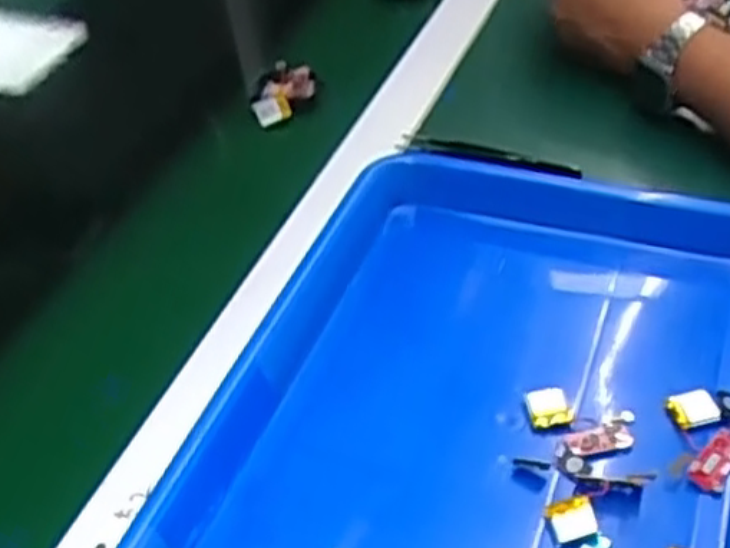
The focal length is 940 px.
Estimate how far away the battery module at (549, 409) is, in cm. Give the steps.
Opposite edges: (527, 415), (571, 405)
Actual size ≈ 2.2 cm
Apparent size = √((571 - 527)² + (415 - 405)²) = 45 px
Distance = focal length · actual size / apparent size = 940 · 2.2 / 45 = 46.0 cm
